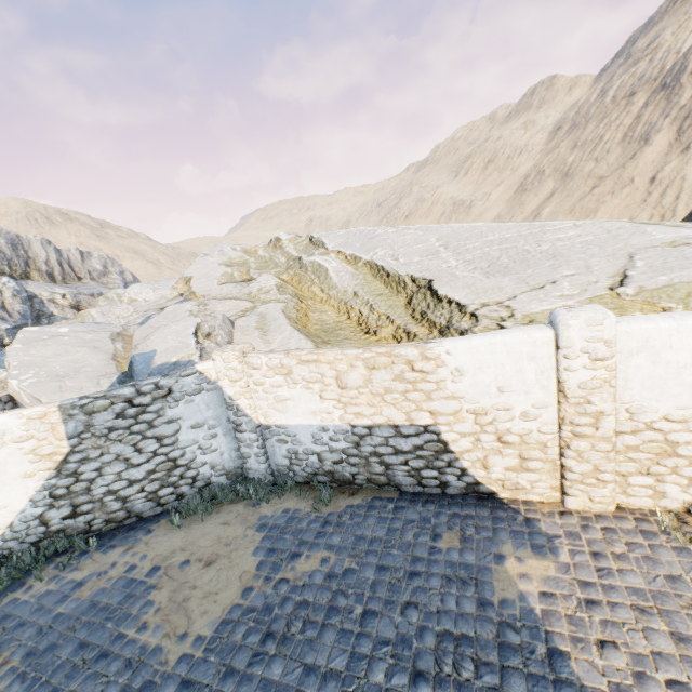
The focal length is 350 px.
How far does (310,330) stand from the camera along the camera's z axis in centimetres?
1081

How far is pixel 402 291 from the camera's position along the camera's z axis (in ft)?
34.2

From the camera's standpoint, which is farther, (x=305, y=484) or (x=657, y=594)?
(x=305, y=484)

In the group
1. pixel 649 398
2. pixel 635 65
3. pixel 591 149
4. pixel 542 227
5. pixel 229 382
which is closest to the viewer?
pixel 649 398

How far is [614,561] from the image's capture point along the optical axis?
15.5 ft

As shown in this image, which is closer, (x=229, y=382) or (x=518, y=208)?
(x=229, y=382)

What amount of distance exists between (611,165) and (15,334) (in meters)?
53.5

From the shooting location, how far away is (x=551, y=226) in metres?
9.76

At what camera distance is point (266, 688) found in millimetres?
4062

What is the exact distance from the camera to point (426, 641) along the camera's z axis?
4211mm

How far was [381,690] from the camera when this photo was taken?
3836 mm

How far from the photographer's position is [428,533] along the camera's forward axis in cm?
575

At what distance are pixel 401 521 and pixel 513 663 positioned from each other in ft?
8.10

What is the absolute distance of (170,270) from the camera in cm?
6066

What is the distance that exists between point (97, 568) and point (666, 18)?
8689cm

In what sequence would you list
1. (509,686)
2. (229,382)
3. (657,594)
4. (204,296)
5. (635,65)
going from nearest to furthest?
(509,686), (657,594), (229,382), (204,296), (635,65)

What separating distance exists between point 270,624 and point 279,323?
23.6ft

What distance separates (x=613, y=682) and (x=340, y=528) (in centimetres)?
393

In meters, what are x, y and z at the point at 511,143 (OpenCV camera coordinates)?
(33.16, -40.50, 69.12)

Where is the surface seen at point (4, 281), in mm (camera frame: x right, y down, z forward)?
(-18040, -3402, 18297)

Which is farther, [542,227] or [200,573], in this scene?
[542,227]

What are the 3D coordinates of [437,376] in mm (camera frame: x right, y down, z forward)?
(1568, 529, 5938)

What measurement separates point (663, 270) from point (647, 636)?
6.69m
